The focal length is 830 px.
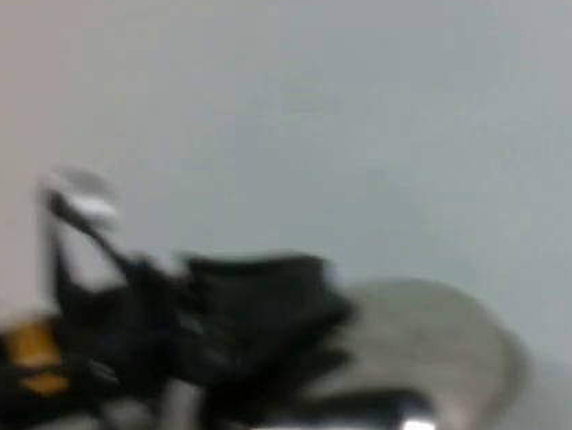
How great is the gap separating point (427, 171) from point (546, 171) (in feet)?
0.30

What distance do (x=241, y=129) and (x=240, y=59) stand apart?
0.193 ft

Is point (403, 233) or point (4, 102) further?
point (4, 102)

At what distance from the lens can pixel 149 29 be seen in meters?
0.71

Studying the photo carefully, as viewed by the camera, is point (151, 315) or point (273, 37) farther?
point (273, 37)

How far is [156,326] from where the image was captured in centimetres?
43.4

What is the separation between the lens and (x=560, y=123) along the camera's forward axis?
0.53 m

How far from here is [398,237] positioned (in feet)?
2.09

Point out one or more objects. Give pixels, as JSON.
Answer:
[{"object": "lid", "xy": [427, 349]}]

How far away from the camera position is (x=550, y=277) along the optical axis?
56.5cm

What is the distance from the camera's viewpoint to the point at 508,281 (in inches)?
23.13

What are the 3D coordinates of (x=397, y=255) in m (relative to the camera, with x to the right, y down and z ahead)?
(0.087, 0.032, 0.643)

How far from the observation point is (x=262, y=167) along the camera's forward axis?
0.70m

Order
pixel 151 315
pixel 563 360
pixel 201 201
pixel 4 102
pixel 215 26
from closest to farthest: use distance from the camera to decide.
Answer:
1. pixel 151 315
2. pixel 563 360
3. pixel 215 26
4. pixel 201 201
5. pixel 4 102

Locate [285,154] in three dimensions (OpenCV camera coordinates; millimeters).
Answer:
(0, -50, 677)

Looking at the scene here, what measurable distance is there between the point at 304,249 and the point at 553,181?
23.4cm

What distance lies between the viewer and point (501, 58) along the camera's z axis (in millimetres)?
536

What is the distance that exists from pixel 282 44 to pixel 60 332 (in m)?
0.30
